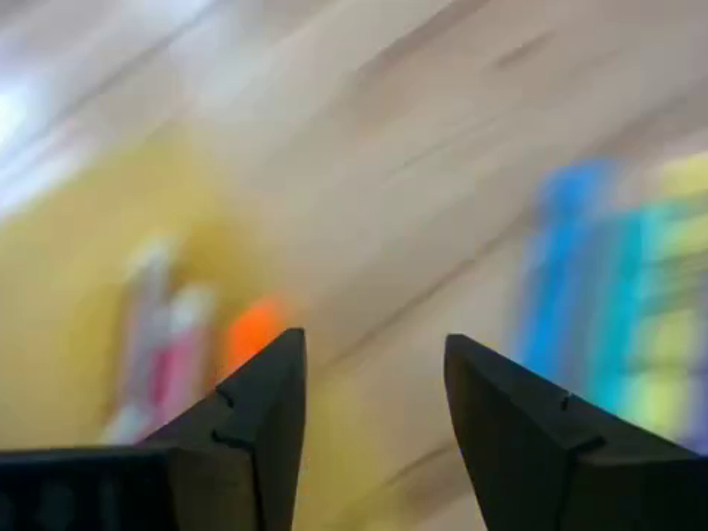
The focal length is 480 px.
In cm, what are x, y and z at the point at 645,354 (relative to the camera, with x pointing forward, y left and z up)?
(21.1, -12.7, -3.9)

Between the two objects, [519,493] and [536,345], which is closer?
[519,493]

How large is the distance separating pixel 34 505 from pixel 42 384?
0.244 metres

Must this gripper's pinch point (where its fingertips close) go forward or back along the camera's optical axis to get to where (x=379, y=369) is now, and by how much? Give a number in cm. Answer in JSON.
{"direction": "forward", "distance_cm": 11.4}

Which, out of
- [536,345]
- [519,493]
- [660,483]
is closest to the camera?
[660,483]

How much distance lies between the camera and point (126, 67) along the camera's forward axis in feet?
0.901

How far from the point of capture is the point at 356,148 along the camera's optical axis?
0.817 ft

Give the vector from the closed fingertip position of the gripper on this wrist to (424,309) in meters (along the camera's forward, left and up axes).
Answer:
(0.118, -0.027, 0.000)

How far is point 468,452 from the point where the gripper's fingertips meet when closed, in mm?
28

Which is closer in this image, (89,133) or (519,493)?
(519,493)

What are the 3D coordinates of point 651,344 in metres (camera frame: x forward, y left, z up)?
(0.213, -0.130, -0.035)

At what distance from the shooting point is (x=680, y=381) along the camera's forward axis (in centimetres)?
20.9

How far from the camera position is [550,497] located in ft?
0.211

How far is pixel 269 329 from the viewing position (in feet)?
0.755

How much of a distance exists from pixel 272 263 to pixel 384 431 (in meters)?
0.097

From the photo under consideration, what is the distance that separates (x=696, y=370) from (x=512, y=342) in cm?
7.7

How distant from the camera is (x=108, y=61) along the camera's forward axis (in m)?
0.277

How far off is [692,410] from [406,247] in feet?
0.463

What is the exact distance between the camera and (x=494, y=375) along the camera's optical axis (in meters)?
0.083

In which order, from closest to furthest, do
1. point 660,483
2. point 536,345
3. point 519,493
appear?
point 660,483 → point 519,493 → point 536,345

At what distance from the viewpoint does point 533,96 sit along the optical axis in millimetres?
246

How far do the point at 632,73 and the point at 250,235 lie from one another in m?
0.209

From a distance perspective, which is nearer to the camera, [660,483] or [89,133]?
[660,483]

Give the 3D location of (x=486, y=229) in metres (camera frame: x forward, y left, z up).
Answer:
(0.233, -0.064, 0.017)

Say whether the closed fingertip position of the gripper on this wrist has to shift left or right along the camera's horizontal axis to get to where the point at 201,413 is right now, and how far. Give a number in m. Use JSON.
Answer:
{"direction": "left", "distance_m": 0.028}

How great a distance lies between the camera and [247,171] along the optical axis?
0.252 meters

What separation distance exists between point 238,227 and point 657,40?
233mm
